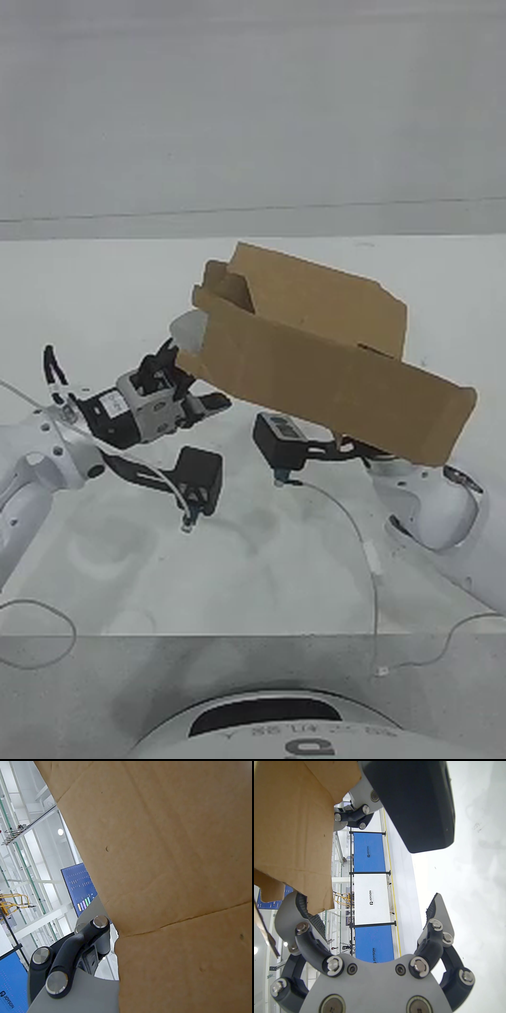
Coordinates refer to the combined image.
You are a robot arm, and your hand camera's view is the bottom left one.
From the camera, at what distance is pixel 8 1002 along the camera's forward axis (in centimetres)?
233.9

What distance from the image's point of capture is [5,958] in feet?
7.602

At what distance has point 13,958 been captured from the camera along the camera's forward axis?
239.2 centimetres

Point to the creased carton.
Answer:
[198, 872]

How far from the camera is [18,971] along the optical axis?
2456 mm

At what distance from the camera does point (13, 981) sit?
94.03 inches

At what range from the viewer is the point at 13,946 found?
7.914 ft

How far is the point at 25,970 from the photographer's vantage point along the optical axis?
253.2cm
